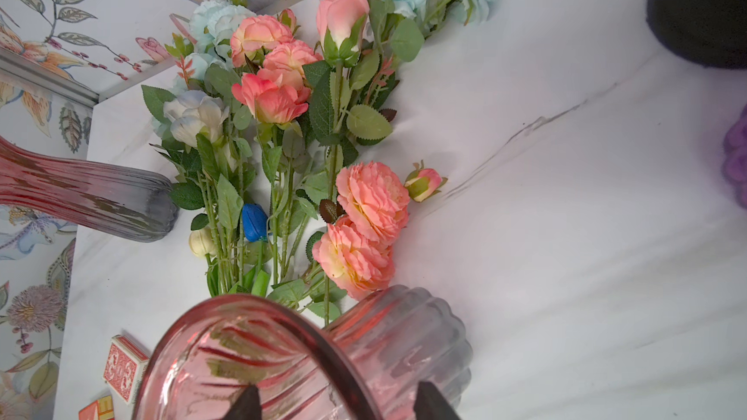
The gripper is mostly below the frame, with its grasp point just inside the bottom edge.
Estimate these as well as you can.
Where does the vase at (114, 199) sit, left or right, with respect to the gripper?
left
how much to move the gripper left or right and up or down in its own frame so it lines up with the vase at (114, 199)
left by 305 mm, down by 40 mm
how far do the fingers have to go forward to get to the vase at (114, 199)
approximately 310 mm
